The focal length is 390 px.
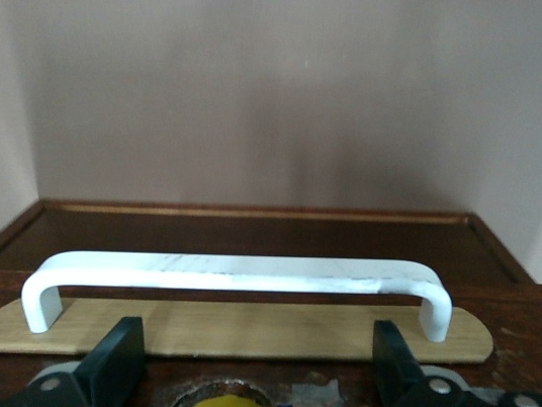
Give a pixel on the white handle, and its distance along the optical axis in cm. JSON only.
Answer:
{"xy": [234, 273], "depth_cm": 14.2}

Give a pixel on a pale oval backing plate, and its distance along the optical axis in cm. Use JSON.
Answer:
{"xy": [234, 328], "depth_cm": 16.7}

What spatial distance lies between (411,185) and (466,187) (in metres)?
0.043

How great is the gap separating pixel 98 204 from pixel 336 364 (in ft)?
0.771

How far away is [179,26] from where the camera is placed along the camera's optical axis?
0.808 feet

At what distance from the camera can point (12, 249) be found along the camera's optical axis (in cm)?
27.5

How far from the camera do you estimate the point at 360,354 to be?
0.156 meters

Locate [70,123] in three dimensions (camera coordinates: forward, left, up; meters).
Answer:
(0.280, 0.143, 0.057)

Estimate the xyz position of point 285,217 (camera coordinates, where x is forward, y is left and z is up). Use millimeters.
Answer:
(305, -11, -10)

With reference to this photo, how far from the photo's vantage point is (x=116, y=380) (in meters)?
0.131

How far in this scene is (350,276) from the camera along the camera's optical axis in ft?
0.469

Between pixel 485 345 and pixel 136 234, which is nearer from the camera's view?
pixel 485 345

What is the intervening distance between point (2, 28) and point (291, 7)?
0.608 feet

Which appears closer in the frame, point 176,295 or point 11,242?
point 176,295

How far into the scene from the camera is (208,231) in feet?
0.967

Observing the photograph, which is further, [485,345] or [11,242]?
[11,242]

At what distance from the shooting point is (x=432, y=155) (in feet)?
0.930

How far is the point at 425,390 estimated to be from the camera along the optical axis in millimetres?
104

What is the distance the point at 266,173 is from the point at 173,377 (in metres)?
0.172
